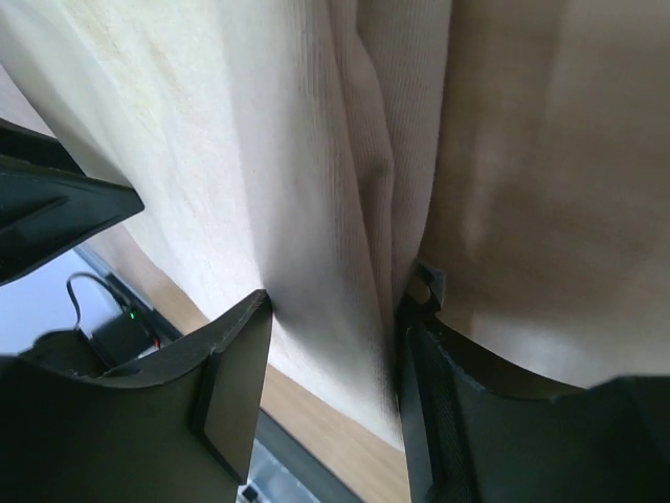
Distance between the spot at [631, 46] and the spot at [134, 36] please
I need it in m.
About 0.155 m.
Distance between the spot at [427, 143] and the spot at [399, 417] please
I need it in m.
About 0.092 m.
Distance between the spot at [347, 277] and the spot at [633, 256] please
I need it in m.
About 0.067 m.
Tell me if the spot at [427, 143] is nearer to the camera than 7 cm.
no
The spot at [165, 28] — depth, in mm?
Around 131 mm.
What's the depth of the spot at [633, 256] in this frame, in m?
Approximately 0.087 m.
